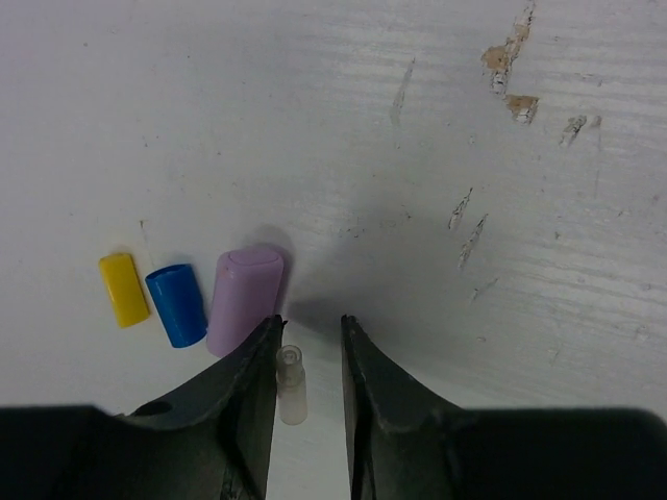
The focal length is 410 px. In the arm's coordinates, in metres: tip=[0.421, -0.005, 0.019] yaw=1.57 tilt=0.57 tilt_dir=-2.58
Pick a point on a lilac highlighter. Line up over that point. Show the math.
Lilac highlighter: at (248, 273)
Where the gripper would land: (321, 314)
Error right in the picture ≈ -0.020 m
Error up in the picture ≈ 0.021 m
Picture right, in the arm's axes = (cos(yaw), sin(yaw)) = (cos(1.57), sin(1.57)) = (0.001, 1.000)
Picture up, in the arm's axes = (-sin(yaw), cos(yaw)) = (-1.000, 0.001)
Move = error right · picture right + error up · picture up = -0.020 · (0.001, 1.000) + 0.021 · (-1.000, 0.001) = (-0.021, -0.020) m
Goal = tip + move = (0.421, -0.005) + (-0.021, -0.020) = (0.400, -0.025) m
Length of the move = √((-0.021)² + (-0.020)²) = 0.029 m
Lined up before moving (within 0.02 m)? 0.029 ≥ 0.02, so no
